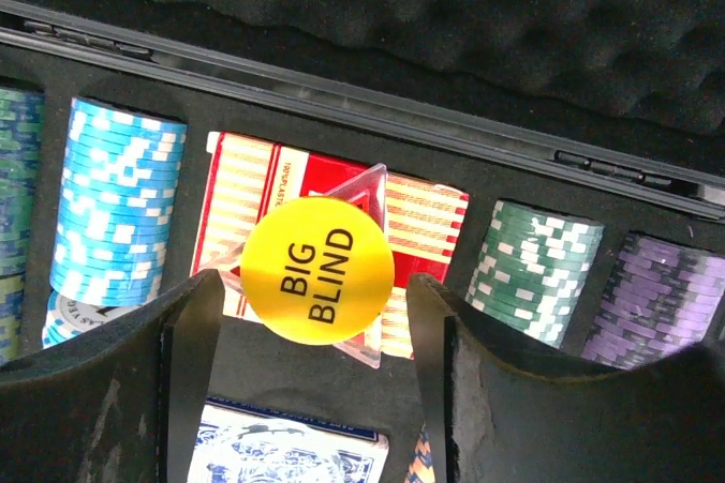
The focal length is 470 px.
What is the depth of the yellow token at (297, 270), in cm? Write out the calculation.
Actual span ≈ 5.0 cm
Opposite edges: (240, 270), (394, 270)
Apparent span = 394 − 240 = 154 px
Depth = focal length × actual span ÷ apparent span = 470 × 5.0 ÷ 154 = 15.3 cm
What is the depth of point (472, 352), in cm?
8.1
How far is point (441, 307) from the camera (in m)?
0.105
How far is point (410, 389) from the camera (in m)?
0.187
